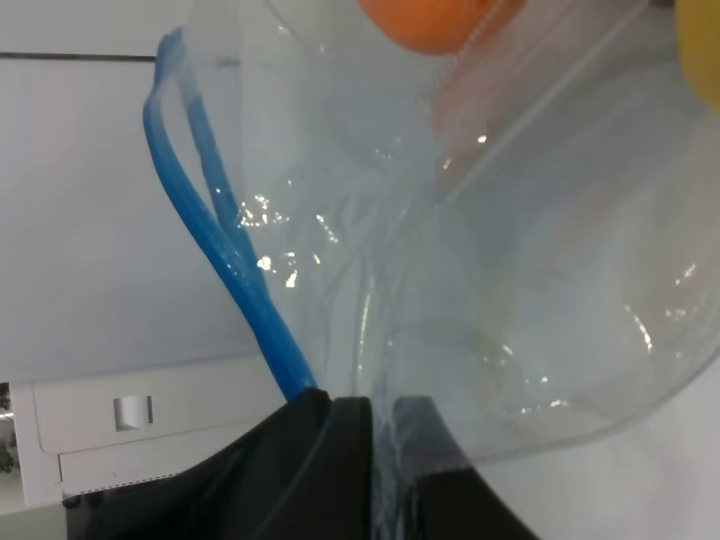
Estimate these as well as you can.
[request] Tell me the distance from the viewpoint to point (x=20, y=333). Answer in a sentence.
[reply] I'd say 850 millimeters.
[request] For my depth test, please say which of point (x=54, y=394) and point (x=188, y=278) is the farther object. Tell me briefly.
[reply] Point (x=54, y=394), I'd say.
[request] If you stretched a string from point (x=83, y=309) straight to point (x=201, y=416), how long would it be? Tell me briefly.
[reply] Somewhere around 361 millimeters.
[request] Distance between point (x=20, y=333) and point (x=48, y=222) please
Tell me briefly.
[reply] Around 177 millimeters, point to point.
